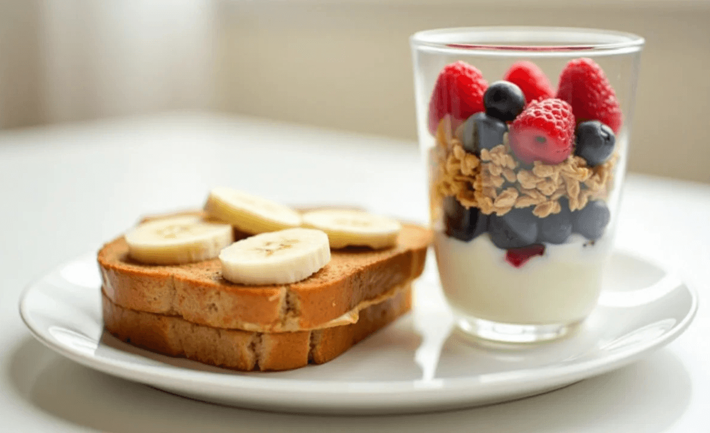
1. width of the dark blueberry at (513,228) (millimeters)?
16 millimeters
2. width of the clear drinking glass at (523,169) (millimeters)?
68 millimeters
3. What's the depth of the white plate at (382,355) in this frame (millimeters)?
About 443 millimeters.
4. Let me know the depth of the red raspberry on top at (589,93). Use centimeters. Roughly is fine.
It's about 43 centimeters away.
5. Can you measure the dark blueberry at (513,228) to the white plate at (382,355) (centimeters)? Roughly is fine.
Best guess: 6 centimeters.
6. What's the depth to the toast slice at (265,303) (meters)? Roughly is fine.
Depth: 0.41 meters.
